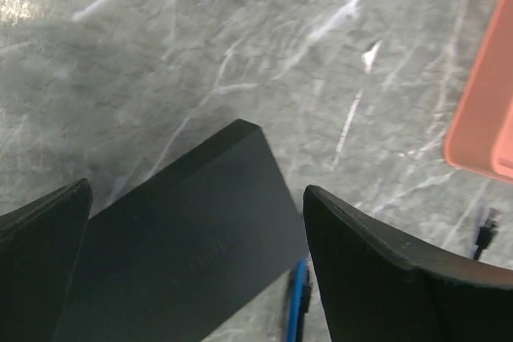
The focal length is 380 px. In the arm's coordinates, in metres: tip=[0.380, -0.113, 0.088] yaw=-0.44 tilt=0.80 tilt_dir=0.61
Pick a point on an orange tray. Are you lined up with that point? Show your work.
Orange tray: at (485, 138)
Where the gripper would land if lowered straight down: (141, 153)
Offset right in the image ≈ 0.269 m
Offset up in the image ≈ -0.005 m, ignoring height (the point only appears above the landing spot because of the viewpoint)
Image right, in the arm's axes = (cos(yaw), sin(yaw)) = (cos(-0.44), sin(-0.44)) = (0.905, -0.426)
Image up, in the arm's axes = (-sin(yaw), cos(yaw)) = (0.426, 0.905)
Move = offset right × image right + offset up × image up = 0.269 × (0.905, -0.426) + (-0.005) × (0.426, 0.905) = (0.241, -0.119) m
New position = tip + move = (0.380, -0.113) + (0.241, -0.119) = (0.621, -0.232) m
Distance to move = √(0.241² + (-0.119)²) = 0.269 m
Lined up (within 0.02 m)? 0.269 ≥ 0.02, so no
